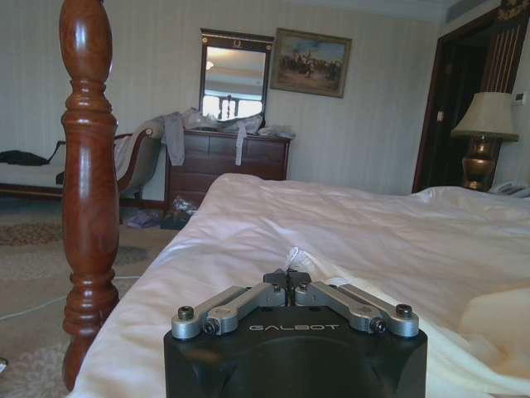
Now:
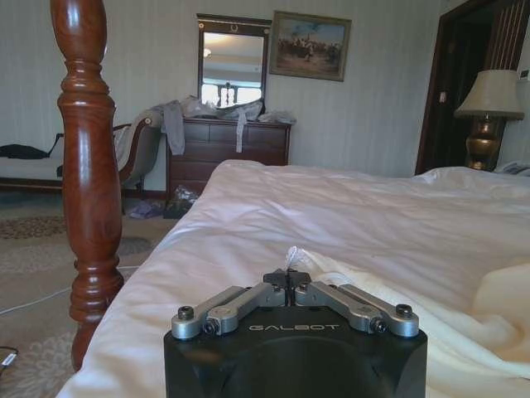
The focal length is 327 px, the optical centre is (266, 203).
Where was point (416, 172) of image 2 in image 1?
[413, 189]
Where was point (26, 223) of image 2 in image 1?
[22, 230]
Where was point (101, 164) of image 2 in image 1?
[101, 180]
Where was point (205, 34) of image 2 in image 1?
[208, 48]
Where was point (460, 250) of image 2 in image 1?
[450, 274]
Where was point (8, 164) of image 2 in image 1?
[8, 170]
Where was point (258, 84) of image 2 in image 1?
[259, 97]
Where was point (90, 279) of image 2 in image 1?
[85, 293]
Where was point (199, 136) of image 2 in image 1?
[199, 148]
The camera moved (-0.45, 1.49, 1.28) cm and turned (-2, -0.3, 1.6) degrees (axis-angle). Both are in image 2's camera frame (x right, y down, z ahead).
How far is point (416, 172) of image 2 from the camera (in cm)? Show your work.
Match in image 1: (413, 189)
Lens distortion: small
Without the rotation = (413, 189) rotated by (2, 0.3, -1.6) degrees = (415, 173)
Shift in x = 415 - 416 = -1 px, too small to triangulate
Estimated depth ≈ 375.9 cm
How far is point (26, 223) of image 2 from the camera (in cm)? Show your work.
Match in image 1: (22, 230)
Lens distortion: small
Without the rotation = (22, 230) rotated by (2, 0.3, -1.6) degrees = (26, 225)
Shift in y = 225 - 223 = 2 px, too small to triangulate
Estimated depth ≈ 246.5 cm
